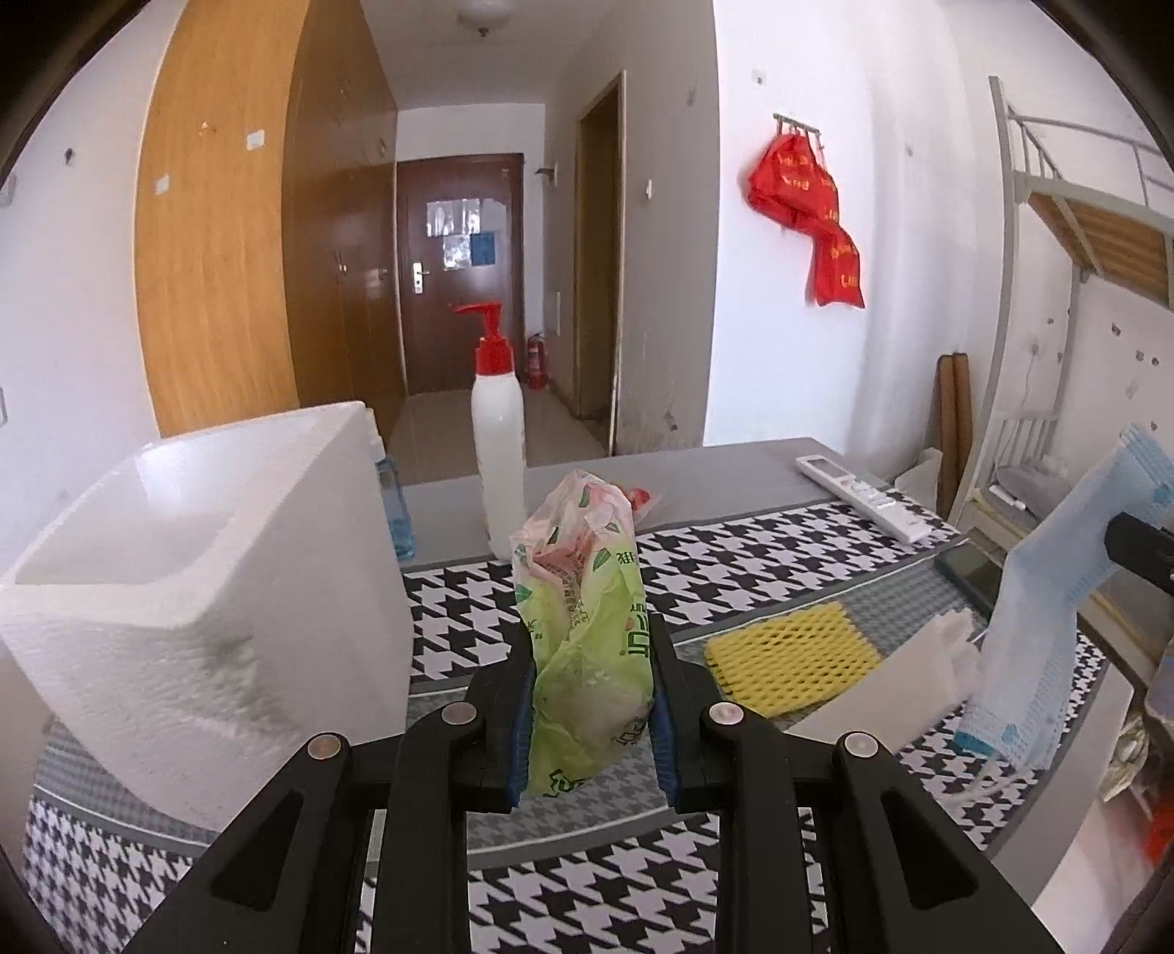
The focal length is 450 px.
Q1. Seen from the camera, which is farther off, the houndstooth cloth at (734,573) or the white foam box at (213,588)? Tell me briefly.
A1. The houndstooth cloth, I'd say.

Q2. With the gripper opened to 50 millimetres, will the green tissue pack at (588,624) fit between the fingers?
A2. Yes

Q3. What's the depth of the green tissue pack at (588,624) in this frame? Tell me briefly.
A3. Roughly 96 millimetres from the viewpoint.

